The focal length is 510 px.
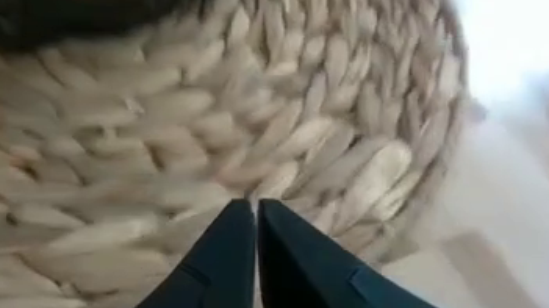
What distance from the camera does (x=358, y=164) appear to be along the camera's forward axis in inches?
7.69

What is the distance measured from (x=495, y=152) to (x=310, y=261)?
17.4 centimetres

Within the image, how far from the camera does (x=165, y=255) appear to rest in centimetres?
16.9

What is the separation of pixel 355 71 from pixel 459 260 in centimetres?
8.8

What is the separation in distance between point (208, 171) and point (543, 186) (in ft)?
0.446

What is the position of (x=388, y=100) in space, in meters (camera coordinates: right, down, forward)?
(0.047, -0.022, 0.218)

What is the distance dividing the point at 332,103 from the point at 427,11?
8.5 cm

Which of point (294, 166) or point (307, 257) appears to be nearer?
point (307, 257)

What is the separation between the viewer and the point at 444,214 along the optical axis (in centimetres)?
20.5

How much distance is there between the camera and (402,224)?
19.0cm

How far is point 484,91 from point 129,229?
174 millimetres

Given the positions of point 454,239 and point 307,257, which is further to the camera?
point 454,239

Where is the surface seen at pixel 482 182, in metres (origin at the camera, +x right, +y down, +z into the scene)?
(0.084, 0.011, 0.216)

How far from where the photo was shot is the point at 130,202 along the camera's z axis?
0.181 metres

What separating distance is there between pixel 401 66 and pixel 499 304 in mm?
104

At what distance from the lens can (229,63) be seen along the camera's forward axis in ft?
0.733

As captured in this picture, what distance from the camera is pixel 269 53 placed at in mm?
229

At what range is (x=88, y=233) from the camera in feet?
0.566

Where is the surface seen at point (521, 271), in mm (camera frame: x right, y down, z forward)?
(88, 42, 194)

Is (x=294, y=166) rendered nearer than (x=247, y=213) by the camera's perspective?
No

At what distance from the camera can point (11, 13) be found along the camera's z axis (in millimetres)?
177
